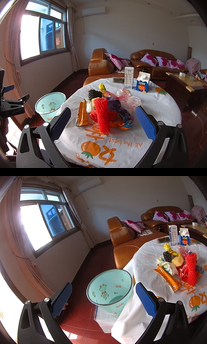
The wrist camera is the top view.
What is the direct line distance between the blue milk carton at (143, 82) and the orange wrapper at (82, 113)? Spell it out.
thirty-six centimetres
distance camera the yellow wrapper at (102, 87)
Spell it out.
thirty-seven centimetres
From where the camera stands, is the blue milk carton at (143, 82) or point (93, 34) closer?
the blue milk carton at (143, 82)
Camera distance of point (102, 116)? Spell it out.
twenty-two centimetres
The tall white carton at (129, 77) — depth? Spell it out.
forty-six centimetres
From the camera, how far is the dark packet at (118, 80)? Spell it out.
fifty-six centimetres
